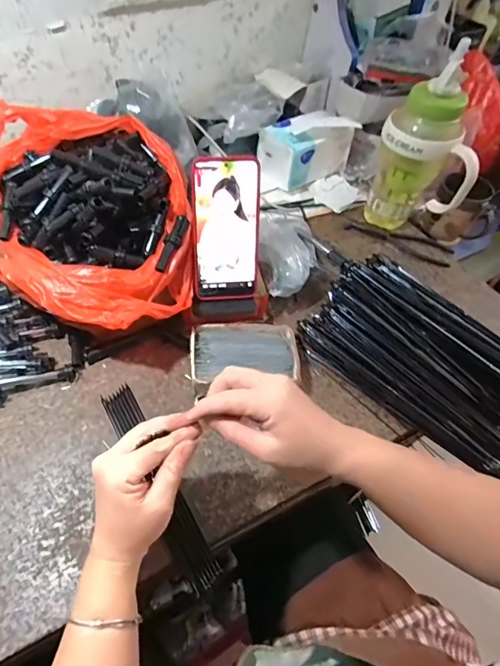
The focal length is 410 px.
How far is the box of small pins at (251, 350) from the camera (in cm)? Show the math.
Edges: (190, 354), (297, 351)
Actual size across the view: about 13.5 cm
Apparent size = sqrt((297 - 190)^2 + (354 - 351)^2) = 107 px
Depth = focal length * actual size / apparent size = 410 * 13.5 / 107 = 51.7 cm
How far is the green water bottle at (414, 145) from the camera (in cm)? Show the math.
Edges: (466, 37), (428, 211)
Actual size across the view: about 26.3 cm
Apparent size = sqrt((466 - 428)^2 + (211 - 37)^2) = 178 px
Depth = focal length * actual size / apparent size = 410 * 26.3 / 178 = 60.6 cm
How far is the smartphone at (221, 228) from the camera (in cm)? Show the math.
Edges: (224, 156), (227, 299)
Actual size across the view: about 16.8 cm
Apparent size = sqrt((227 - 224)^2 + (299 - 156)^2) = 143 px
Depth = focal length * actual size / apparent size = 410 * 16.8 / 143 = 48.2 cm
